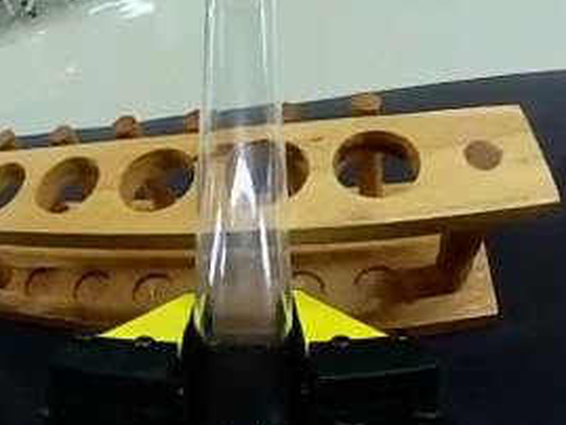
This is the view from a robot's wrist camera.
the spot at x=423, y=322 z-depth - 15.6 cm
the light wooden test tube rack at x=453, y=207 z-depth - 10.0 cm
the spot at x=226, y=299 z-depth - 10.4 cm
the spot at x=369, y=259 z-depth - 17.1 cm
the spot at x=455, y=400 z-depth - 14.5 cm
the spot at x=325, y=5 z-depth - 185.2 cm
